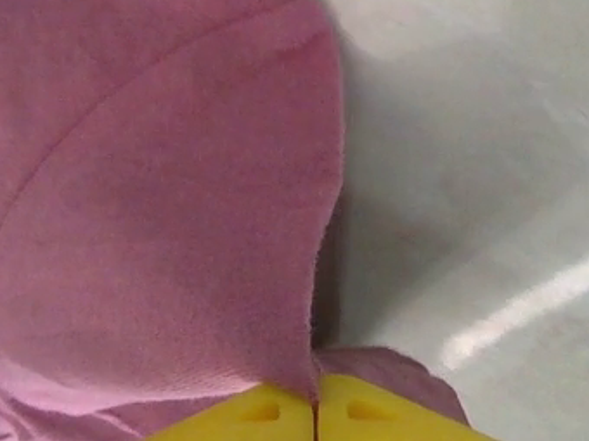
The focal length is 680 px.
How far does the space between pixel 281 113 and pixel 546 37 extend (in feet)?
0.205

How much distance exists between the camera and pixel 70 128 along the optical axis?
0.632 ft

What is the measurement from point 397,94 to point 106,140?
0.083 m

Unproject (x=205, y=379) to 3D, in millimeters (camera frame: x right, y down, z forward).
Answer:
(-22, 39, 173)

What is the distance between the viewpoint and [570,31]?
127 millimetres

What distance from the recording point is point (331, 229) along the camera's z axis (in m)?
0.178

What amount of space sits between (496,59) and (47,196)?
135 millimetres

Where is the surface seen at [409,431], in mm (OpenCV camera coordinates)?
(13, 23, 76)

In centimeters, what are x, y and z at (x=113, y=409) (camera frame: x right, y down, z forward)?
(-5.6, 5.8, 21.9)

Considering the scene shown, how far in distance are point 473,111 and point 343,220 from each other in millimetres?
46

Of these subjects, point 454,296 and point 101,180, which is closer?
point 454,296

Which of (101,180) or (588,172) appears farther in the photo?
(101,180)

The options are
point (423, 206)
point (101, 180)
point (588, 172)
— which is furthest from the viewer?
point (101, 180)

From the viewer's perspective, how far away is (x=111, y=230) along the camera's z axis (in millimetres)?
192

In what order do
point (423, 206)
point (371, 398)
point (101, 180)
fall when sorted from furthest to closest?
point (101, 180)
point (423, 206)
point (371, 398)

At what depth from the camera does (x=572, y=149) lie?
0.455 ft

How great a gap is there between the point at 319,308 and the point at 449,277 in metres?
0.042

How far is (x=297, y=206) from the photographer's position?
165 millimetres

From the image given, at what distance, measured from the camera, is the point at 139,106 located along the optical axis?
0.584ft

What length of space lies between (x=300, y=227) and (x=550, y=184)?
57 mm

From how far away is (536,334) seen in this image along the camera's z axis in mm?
164

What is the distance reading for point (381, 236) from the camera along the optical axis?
0.172 meters

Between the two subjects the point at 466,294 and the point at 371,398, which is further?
the point at 466,294
